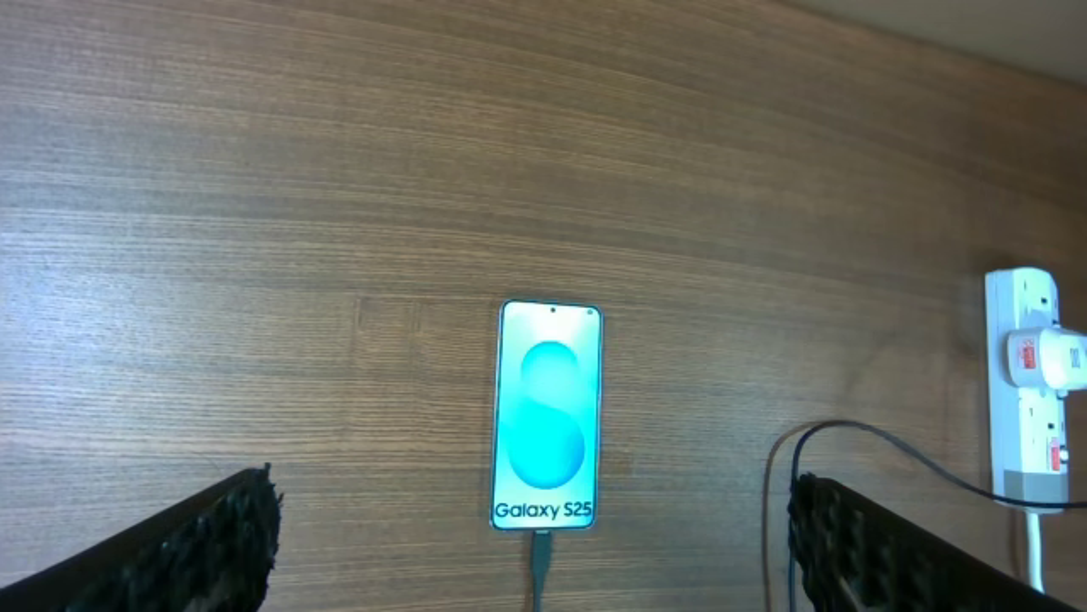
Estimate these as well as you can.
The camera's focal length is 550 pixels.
Input: Compared with the white adapter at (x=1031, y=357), is the phone further right or left in the photo?
Output: Left
Input: Which direction in the image, down or up, should the phone be moved toward the white adapter?
Output: Up
Input: I need to know whether the phone is too wide for fingers that open to 5 centimeters. Is it? Yes or no?
Output: Yes
